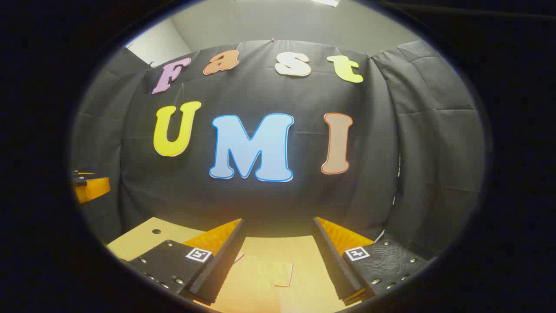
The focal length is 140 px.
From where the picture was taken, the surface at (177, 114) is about 561 millimetres away.
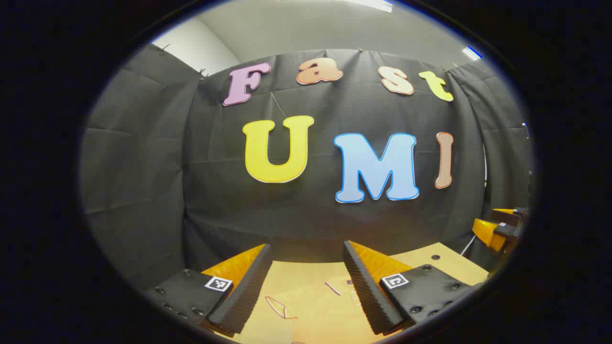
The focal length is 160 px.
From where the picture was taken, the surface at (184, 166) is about 714 millimetres away.
